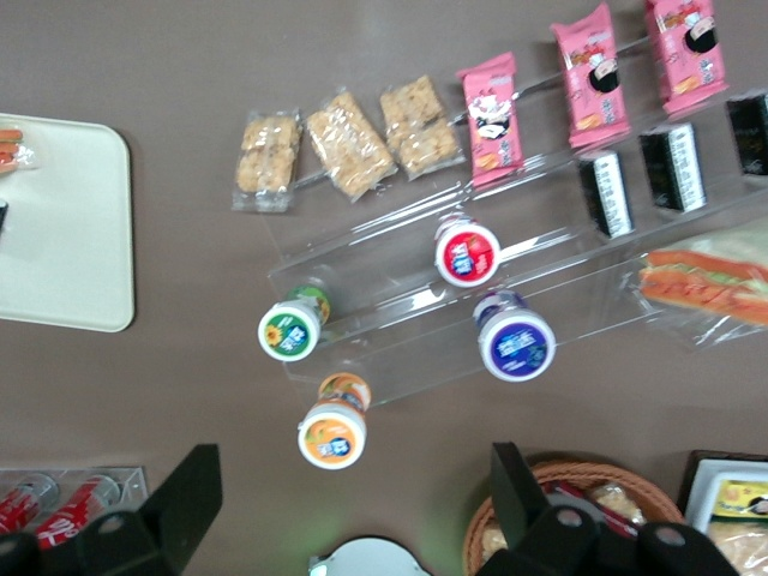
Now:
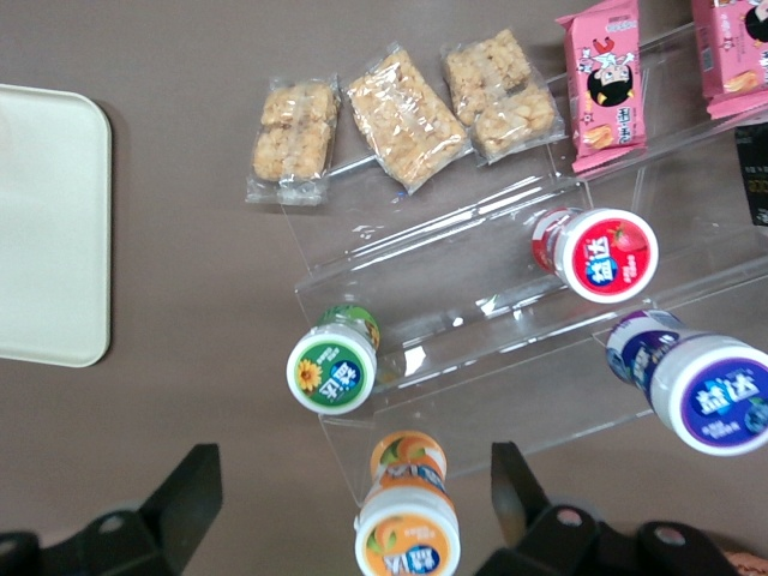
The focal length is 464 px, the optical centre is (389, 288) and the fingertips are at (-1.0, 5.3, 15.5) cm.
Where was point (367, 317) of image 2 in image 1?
[319, 294]
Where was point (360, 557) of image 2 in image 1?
[302, 445]
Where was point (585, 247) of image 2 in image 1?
[450, 250]
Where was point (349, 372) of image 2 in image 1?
[300, 333]
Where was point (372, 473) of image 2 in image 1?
[317, 400]
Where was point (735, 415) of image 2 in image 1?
[521, 357]
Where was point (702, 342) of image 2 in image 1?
[505, 313]
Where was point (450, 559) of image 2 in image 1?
[357, 446]
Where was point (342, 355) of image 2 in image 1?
[295, 321]
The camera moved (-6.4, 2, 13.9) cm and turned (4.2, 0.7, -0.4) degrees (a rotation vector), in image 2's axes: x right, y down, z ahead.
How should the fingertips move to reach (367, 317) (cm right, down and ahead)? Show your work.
In image 1: (319, 294)
Lens distortion: small
Without the rotation = (319, 294) rotated by (-4.2, -0.7, 0.4) degrees = (313, 328)
Shift in x = 313 - 367 = -54 px
Pixels from centre = 313 - 389 = -76 px
Depth = (focal length × move right - pixels from centre × move ahead) / shift = (464 × (-6.4) - (-76) × 13.9) / (-54) = (-2969.6 - (-1056.4)) / (-54) = -1913.2 / (-54) = 35.4 cm
Right of the camera = (x - centre x) × depth / focal length = (367 - 389) × 35.4 / 464 = -1.7 cm
Down from the camera = (y - centre y) × depth / focal length = (317 - 288) × 35.4 / 464 = 2.2 cm
From the fingertips = (right, down, depth) - fingertips = (-1.7, 2.2, 35.4) - (-1.0, 5.3, 15.5) = (-0.7, -3.1, 19.9) cm
Between the fingers? no
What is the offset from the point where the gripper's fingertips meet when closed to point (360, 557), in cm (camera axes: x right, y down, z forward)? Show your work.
In image 1: (302, 445)
Lens distortion: small
Without the rotation = (302, 445) rotated by (-4.2, -0.7, 0.4) degrees = (292, 484)
Shift in y = 484 - 557 = -73 px
Pixels from centre = 484 - 288 = 196 px
Depth = (focal length × move down - pixels from centre × move ahead) / shift = (464 × 2 - 196 × 13.9) / (-73) = (928 - 2724.4) / (-73) = -1796.4 / (-73) = 24.6 cm
Right of the camera ≈ -1.5 cm
Down from the camera ≈ 14.5 cm
From the fingertips = (right, down, depth) - fingertips = (-1.5, 14.5, 24.6) - (-1.0, 5.3, 15.5) = (-0.5, 9.2, 9.1) cm
Between the fingers? no
